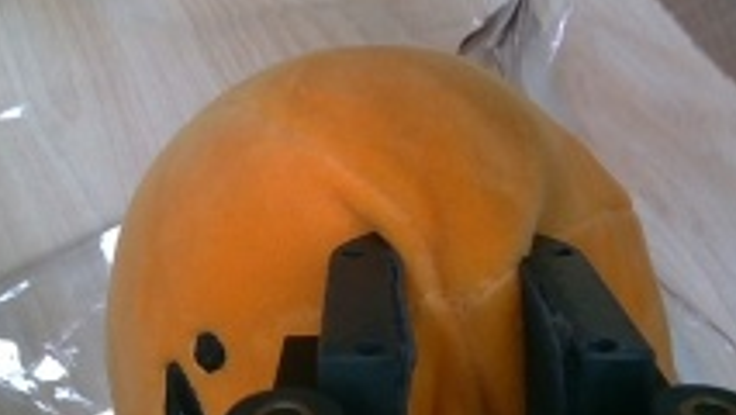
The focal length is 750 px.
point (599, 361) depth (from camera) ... 7.4cm
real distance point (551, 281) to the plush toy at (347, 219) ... 3.3cm
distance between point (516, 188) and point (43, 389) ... 19.1cm
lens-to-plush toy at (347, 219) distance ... 11.0cm
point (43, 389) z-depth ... 23.9cm
